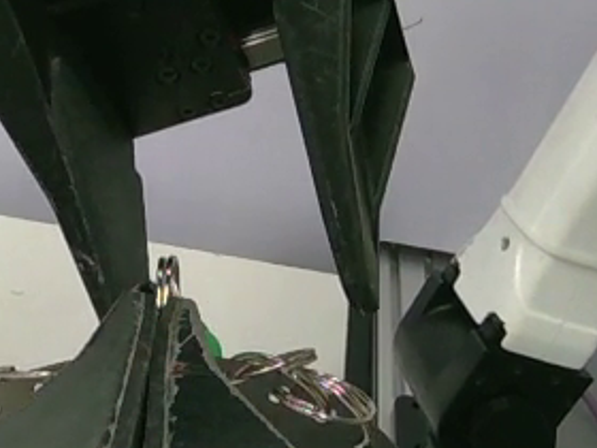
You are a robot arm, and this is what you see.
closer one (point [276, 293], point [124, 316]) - point [124, 316]
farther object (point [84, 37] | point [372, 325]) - point [372, 325]
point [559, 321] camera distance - 39.2 cm
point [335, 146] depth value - 17.7 cm
